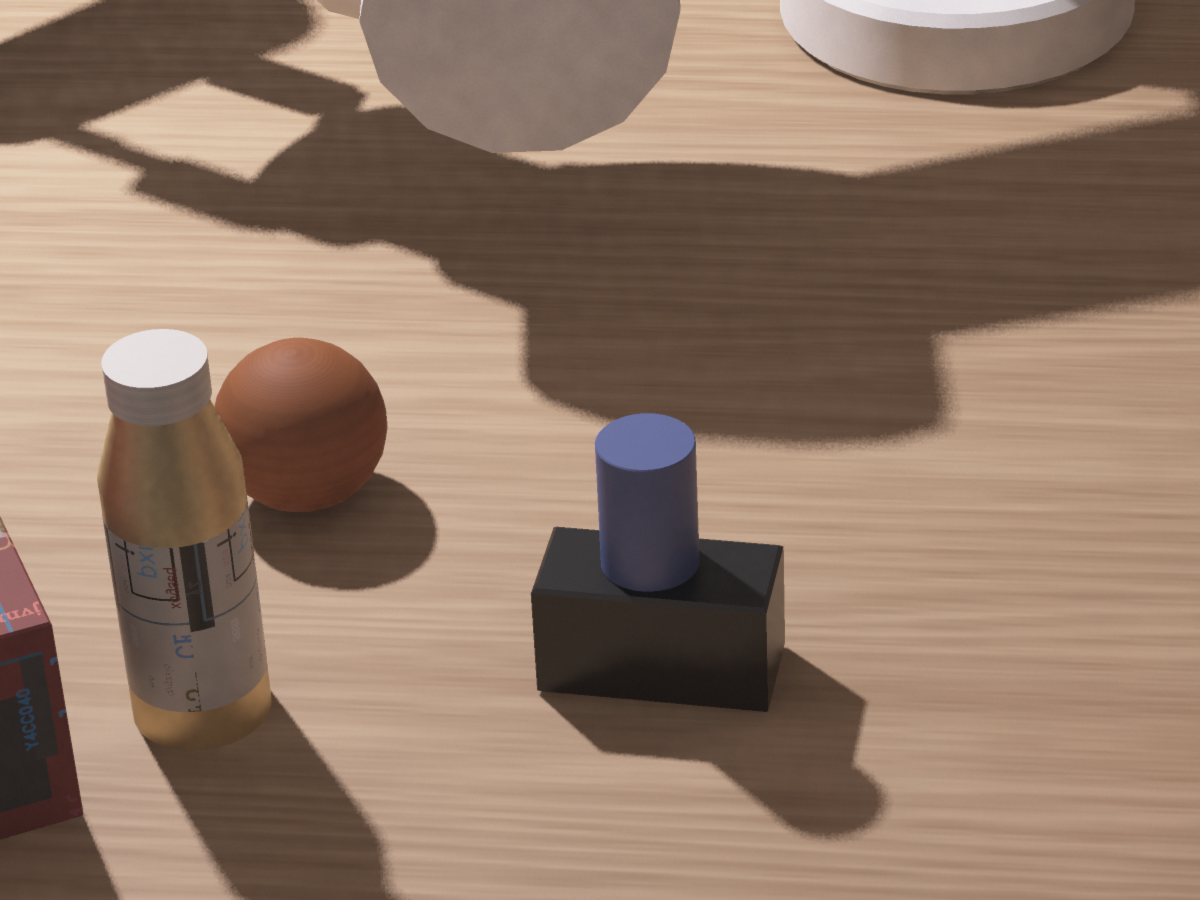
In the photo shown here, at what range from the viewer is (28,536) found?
1147mm

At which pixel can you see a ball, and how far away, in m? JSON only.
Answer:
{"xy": [303, 423], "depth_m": 1.115}

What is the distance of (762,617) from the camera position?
1.036m

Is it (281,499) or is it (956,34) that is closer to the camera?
(281,499)

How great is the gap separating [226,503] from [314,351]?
125mm

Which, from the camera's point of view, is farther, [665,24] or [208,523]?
[665,24]

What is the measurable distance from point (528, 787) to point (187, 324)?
0.286m

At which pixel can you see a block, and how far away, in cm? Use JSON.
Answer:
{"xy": [662, 631], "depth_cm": 104.6}

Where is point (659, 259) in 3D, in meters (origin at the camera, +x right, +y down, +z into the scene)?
(0.021, -0.069, 1.270)

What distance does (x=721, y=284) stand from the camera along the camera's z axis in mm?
1254

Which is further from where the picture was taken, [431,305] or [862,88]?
[862,88]

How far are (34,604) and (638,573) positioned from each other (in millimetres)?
177

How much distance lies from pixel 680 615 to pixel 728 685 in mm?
29

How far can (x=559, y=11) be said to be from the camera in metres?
1.181

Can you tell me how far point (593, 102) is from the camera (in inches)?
47.31

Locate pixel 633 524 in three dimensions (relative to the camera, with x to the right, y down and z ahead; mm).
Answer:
(10, 22, 1030)

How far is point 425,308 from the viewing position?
125.0 cm

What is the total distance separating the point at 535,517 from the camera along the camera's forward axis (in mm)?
1144

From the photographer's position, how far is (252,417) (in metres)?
1.118
